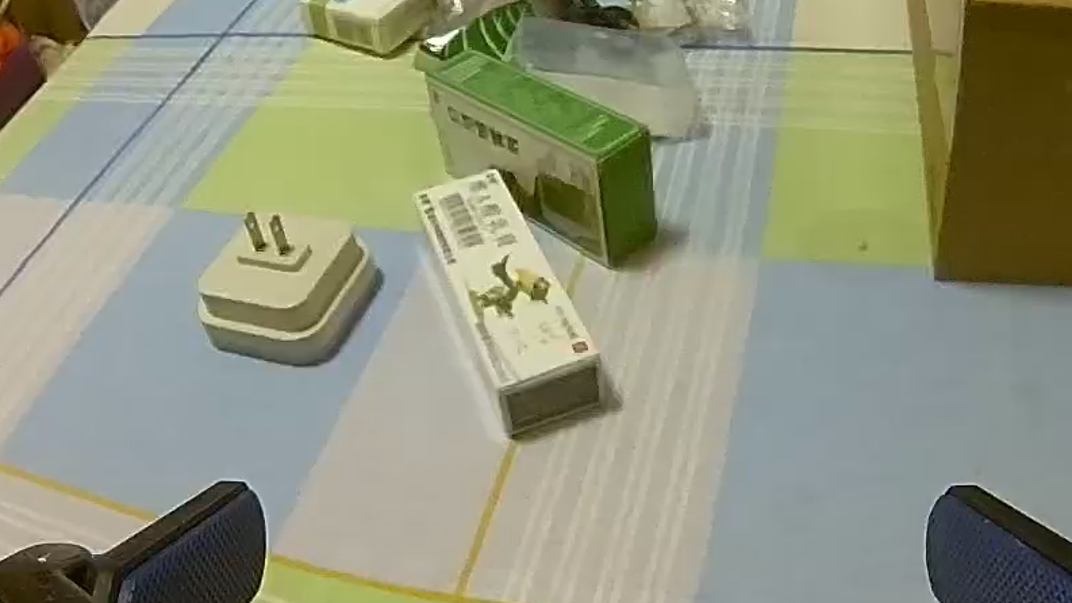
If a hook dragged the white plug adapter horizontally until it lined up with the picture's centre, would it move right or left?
right
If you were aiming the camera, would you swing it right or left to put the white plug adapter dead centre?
left
